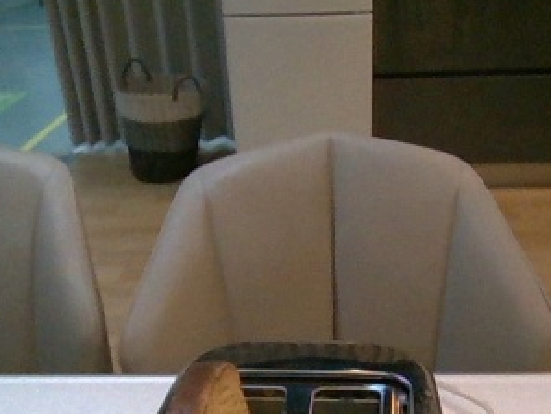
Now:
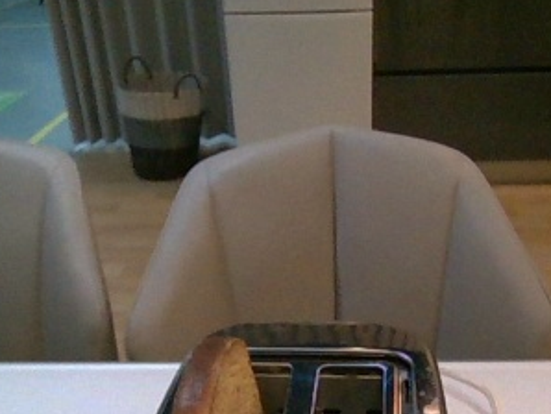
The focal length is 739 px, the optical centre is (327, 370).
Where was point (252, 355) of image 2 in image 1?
[244, 378]
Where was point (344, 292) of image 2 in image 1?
[343, 302]
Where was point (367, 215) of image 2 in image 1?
[365, 223]
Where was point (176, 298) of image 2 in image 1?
[171, 309]
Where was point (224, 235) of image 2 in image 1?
[220, 244]
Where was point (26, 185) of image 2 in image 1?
[19, 193]
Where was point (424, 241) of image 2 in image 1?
[423, 250]
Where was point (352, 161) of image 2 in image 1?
[350, 169]
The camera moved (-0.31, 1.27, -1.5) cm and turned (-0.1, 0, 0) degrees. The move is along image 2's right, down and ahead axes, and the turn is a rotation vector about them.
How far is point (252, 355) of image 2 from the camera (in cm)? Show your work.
Match in image 1: (244, 378)
Lens distortion: small
With the camera's turn undone = (244, 378) rotated by (0.1, 0, 0) degrees = (244, 377)
Disparity in y = 377 - 355 = 22 px
Pixels from centre = 377 - 370 = 7 px
Depth = (focal length * move down - pixels from centre * move ahead) / disparity = (739 * 1.27 - 7 * (-1.5)) / 22 = (938.53 - (-10.5)) / 22 = 949.03 / 22 = 43.1 cm
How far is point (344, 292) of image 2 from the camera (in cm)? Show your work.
Match in image 1: (343, 302)
Lens distortion: small
With the camera's turn undone = (343, 302) rotated by (0.1, 0, 0) degrees = (343, 301)
Disparity in y = 301 - 292 = 9 px, too small to triangulate
Depth by eye ~ 95.3 cm
